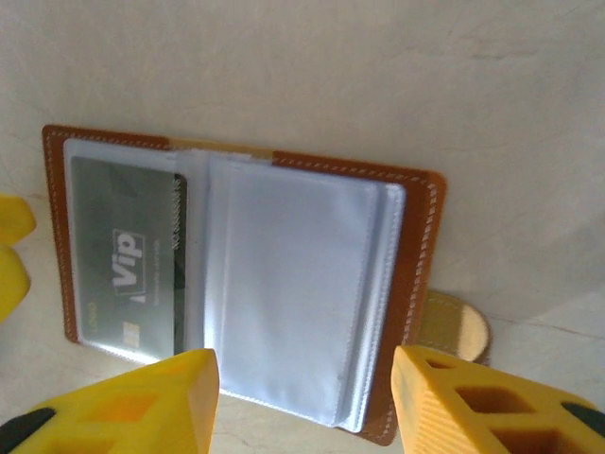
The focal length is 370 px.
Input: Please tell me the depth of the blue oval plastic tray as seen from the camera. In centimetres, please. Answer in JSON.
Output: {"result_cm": null}
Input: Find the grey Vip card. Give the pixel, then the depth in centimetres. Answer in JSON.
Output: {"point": [123, 255], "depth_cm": 15.4}
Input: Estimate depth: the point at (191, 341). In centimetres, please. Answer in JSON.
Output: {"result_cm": 15.5}
